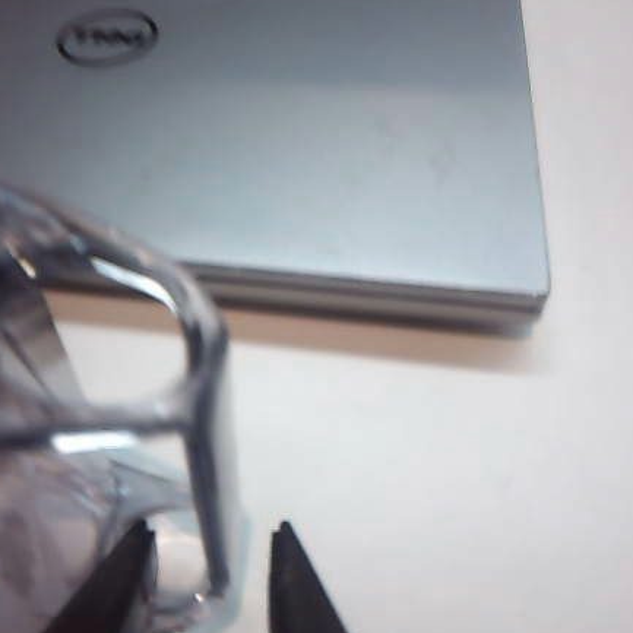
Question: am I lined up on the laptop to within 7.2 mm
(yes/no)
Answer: no

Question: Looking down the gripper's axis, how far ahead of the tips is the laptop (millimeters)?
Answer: 165

